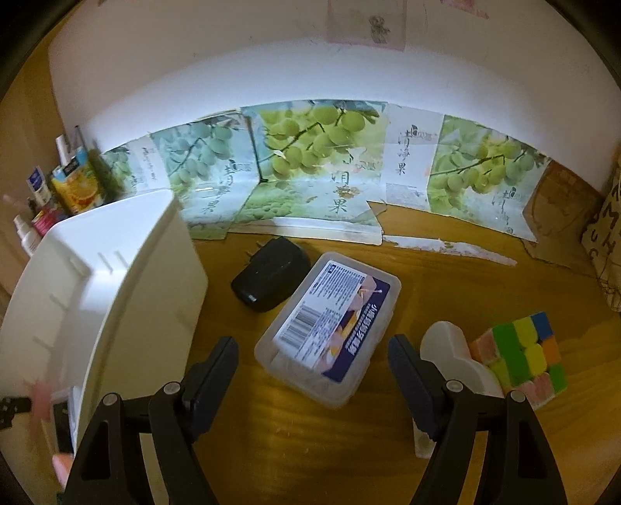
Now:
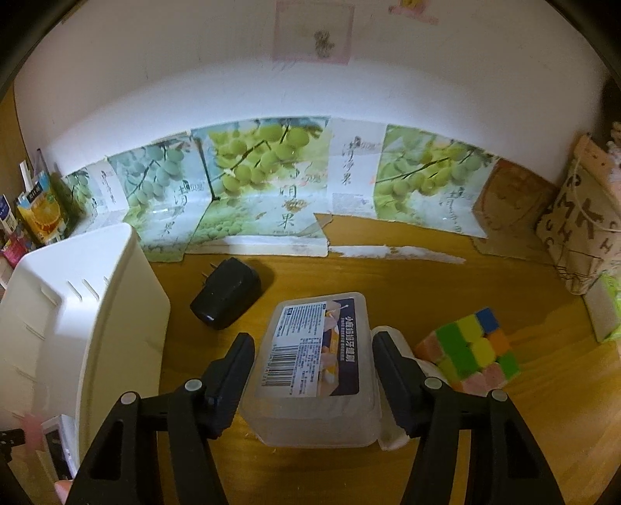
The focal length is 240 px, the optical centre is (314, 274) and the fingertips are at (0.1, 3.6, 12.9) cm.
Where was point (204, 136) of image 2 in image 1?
[255, 115]
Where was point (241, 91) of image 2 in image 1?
[295, 71]
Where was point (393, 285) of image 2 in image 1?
[448, 280]
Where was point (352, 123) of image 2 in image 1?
[409, 110]
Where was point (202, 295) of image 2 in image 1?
[245, 273]
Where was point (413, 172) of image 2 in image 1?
[468, 167]
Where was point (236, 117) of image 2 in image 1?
[289, 97]
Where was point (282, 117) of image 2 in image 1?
[338, 99]
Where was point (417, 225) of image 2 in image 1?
[470, 222]
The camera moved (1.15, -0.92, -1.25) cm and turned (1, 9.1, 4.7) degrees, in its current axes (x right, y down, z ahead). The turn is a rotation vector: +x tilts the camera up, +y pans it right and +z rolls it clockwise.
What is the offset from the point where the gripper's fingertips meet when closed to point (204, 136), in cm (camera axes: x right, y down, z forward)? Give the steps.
In image 1: (255, 115)
Lens distortion: too large to triangulate
Estimated depth ≈ 22.3 cm
Right of the camera ≈ -12.7 cm
Down from the camera ≈ -16.0 cm
From the fingertips = (right, down, depth) - fingertips = (-12.7, -16.0, 22.3) - (0.1, 3.6, 12.9) = (-12.8, -19.6, 9.4) cm
Between the fingers? no
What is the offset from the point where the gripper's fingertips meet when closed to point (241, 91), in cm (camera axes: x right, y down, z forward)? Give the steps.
In image 1: (295, 71)
Lens distortion: too large to triangulate
Estimated depth ≈ 18.6 cm
Right of the camera ≈ -7.6 cm
Down from the camera ≈ -19.0 cm
From the fingertips = (right, down, depth) - fingertips = (-7.6, -19.0, 18.6) - (0.1, 3.6, 12.9) = (-7.7, -22.6, 5.7) cm
Between the fingers? no
